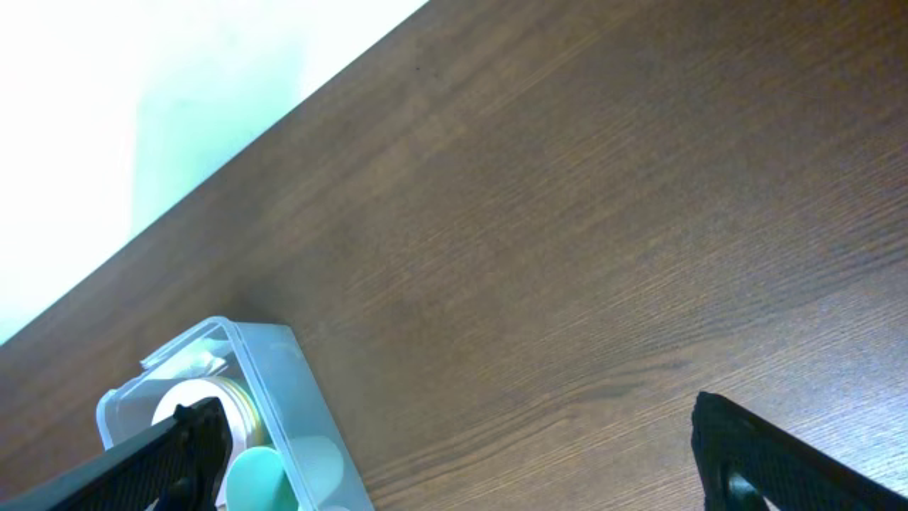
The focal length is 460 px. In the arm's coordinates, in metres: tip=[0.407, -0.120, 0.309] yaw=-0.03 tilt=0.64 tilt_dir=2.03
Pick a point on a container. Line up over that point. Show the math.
Container: pixel (244, 352)
Going straight down, the gripper lands at: (574, 340)
Error right in the image ≈ -0.270 m
Error up in the image ≈ -0.012 m
Image right, in the arm's axes = (cos(yaw), sin(yaw)) = (cos(-0.03), sin(-0.03)) = (1.000, -0.030)
Image up, in the arm's axes = (-sin(yaw), cos(yaw)) = (0.030, 1.000)
Move = error right × image right + error up × image up = -0.270 × (1.000, -0.030) + (-0.012) × (0.030, 1.000) = (-0.270, -0.004) m
Goal = tip + move = (0.407, -0.120) + (-0.270, -0.004) = (0.137, -0.124) m
Length of the move = √((-0.270)² + (-0.004)²) = 0.270 m
Already lined up (within 0.02 m)? 0.270 ≥ 0.02, so no
